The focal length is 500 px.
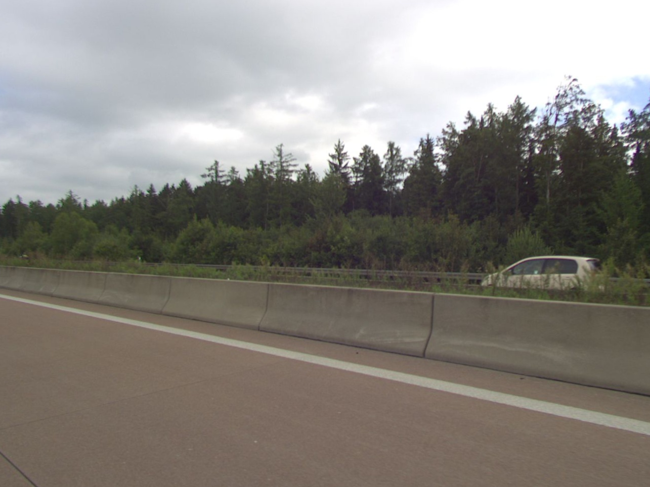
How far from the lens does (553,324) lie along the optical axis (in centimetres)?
547

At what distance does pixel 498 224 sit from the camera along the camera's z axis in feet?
189

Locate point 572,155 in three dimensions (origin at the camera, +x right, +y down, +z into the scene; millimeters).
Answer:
(34065, -11758, 66805)

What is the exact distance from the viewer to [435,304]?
6574 mm

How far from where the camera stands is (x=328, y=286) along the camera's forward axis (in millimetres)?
9245

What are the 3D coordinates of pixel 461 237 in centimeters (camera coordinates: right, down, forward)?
(1241, -50, 4506)

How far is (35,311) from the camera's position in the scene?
1260 centimetres

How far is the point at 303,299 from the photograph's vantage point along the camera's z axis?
846cm

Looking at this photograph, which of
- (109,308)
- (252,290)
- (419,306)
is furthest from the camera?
(109,308)

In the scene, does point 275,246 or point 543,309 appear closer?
point 543,309

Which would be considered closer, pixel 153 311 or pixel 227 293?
pixel 227 293

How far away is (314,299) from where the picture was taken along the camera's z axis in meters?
8.24

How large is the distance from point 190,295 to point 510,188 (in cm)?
6642

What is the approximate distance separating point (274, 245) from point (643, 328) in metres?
66.1

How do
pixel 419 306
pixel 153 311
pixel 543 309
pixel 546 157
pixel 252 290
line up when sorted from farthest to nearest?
pixel 546 157
pixel 153 311
pixel 252 290
pixel 419 306
pixel 543 309

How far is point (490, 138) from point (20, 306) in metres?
67.6

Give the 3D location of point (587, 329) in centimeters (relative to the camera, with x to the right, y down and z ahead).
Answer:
(279, 89, 519)

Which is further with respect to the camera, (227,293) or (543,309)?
(227,293)

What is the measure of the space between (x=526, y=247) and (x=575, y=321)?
4611 cm

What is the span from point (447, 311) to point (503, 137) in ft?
235

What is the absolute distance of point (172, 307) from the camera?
11298mm

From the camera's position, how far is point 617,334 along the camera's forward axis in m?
4.99

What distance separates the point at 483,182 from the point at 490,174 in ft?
6.05
